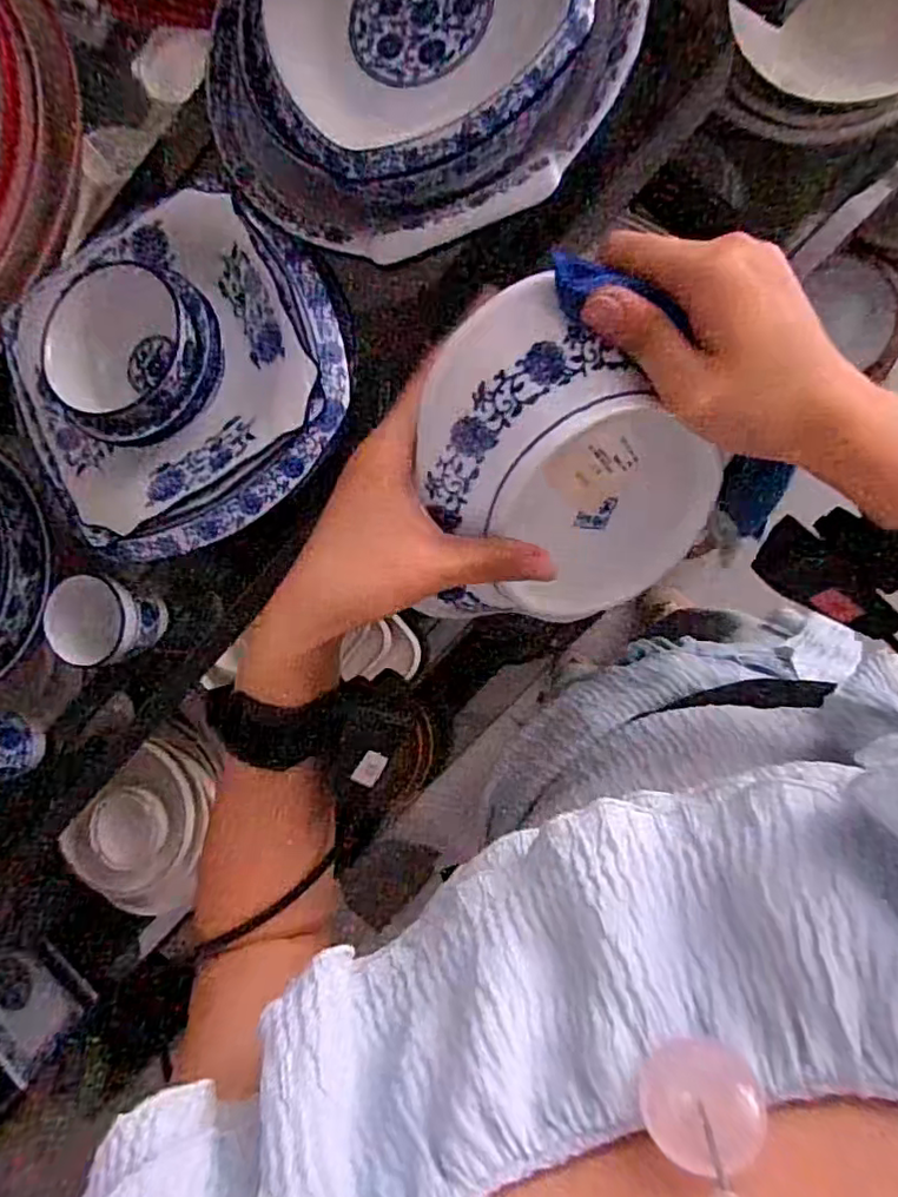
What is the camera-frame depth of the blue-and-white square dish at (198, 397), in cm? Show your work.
Edge pixels: (36, 457), (329, 279)
Real span parallel to the image plane: about 23.1 cm
Apparent span = sqrt((329 - 36)^2 + (457 - 279)^2) = 343 px
Focal length: about 690 px
Depth = focal length * real span / apparent span = 690 * 23.1 / 343 = 46.5 cm
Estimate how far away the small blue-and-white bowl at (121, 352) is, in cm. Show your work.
Edge pixels: (129, 260), (129, 443)
Real span parallel to the image plane: about 11.8 cm
Apparent span = 443 - 260 = 183 px
Depth = focal length * real span / apparent span = 690 * 11.8 / 183 = 44.5 cm
